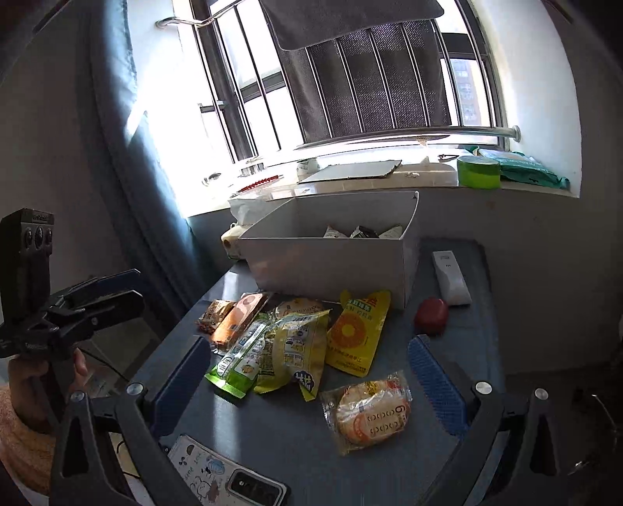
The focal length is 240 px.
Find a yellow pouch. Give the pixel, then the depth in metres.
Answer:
(356, 331), 0.299 metres

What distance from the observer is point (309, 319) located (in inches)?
11.25

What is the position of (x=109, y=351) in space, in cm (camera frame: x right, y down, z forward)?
(-86.0, 35.8, 73.2)

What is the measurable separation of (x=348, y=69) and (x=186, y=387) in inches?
39.20

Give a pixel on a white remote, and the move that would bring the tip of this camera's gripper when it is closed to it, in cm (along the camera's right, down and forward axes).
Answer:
(450, 278), offset (22.1, -2.1, 19.6)

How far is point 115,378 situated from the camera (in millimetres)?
730

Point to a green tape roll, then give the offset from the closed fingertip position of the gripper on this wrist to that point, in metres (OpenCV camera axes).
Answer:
(479,171), offset (0.333, -0.225, 0.219)

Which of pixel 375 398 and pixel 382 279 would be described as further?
pixel 382 279

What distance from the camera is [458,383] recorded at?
0.213 ft

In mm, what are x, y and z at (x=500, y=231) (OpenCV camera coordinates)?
(425, -82, 394)

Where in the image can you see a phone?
(230, 479)

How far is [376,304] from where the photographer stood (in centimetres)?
32.1

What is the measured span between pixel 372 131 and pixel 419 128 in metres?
0.186

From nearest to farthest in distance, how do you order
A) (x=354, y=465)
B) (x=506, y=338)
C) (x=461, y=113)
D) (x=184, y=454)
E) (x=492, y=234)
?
(x=354, y=465)
(x=184, y=454)
(x=492, y=234)
(x=506, y=338)
(x=461, y=113)

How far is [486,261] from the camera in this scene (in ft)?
1.452

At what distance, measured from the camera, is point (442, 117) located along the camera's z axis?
0.637 meters

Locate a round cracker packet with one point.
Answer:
(370, 417)

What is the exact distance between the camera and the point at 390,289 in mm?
323

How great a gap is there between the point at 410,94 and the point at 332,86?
0.972 feet

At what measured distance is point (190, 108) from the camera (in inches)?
29.53

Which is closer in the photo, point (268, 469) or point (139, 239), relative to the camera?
point (268, 469)

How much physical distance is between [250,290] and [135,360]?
2.783 ft
